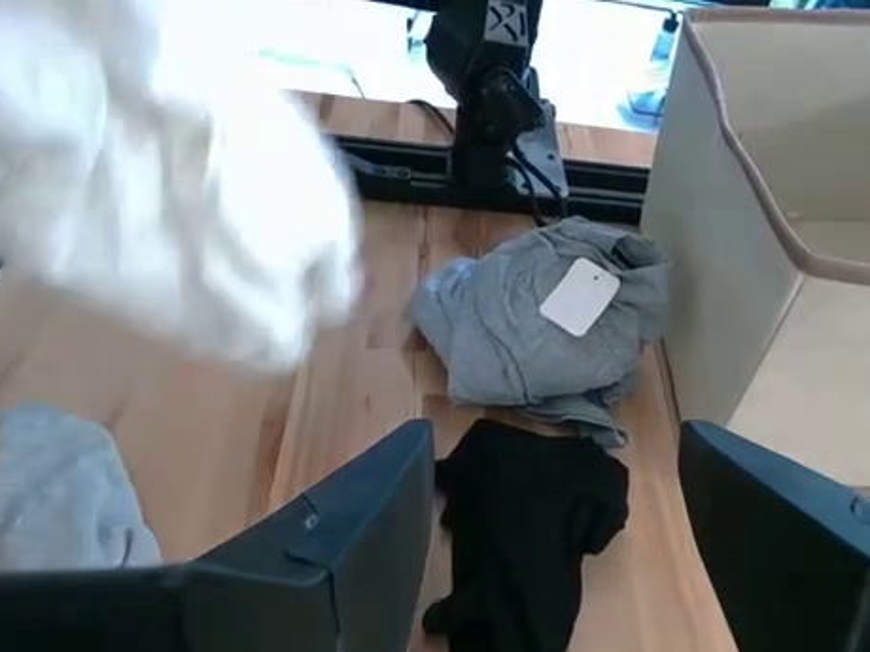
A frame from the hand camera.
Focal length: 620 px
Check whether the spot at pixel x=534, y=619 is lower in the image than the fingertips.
Yes
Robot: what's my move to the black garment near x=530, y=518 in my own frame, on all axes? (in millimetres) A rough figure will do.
Left by 2 millimeters; down by 148 millimeters; forward by 175 millimeters
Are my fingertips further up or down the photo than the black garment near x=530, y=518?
Up
